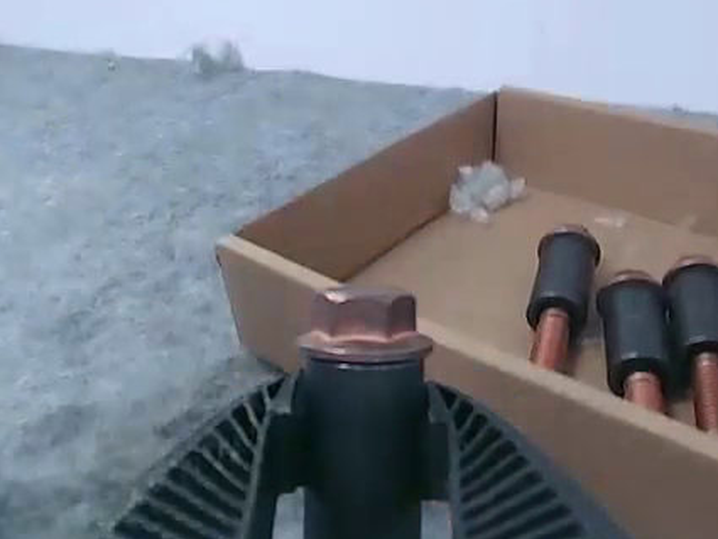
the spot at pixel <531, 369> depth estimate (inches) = 6.2
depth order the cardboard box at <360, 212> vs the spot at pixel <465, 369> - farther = cardboard box at <360, 212>
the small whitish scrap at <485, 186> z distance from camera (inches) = 11.3
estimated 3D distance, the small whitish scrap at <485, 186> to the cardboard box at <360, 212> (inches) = 2.3
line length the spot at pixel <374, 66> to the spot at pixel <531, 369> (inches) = 12.2
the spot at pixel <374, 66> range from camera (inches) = 17.1
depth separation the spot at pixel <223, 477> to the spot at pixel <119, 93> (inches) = 13.6
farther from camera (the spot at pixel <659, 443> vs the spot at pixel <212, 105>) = spot at pixel <212, 105>
